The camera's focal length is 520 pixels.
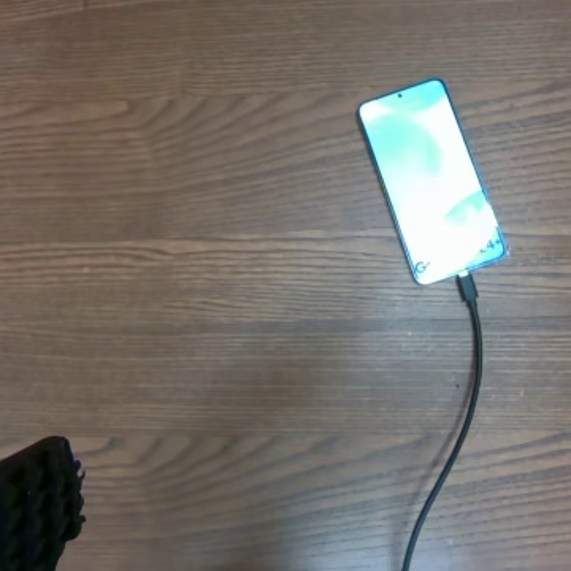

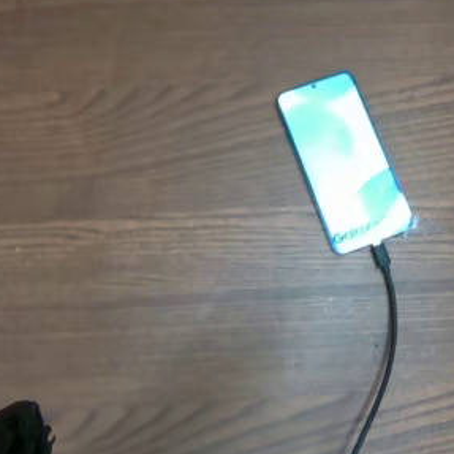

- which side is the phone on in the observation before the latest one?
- right
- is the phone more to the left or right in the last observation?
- right
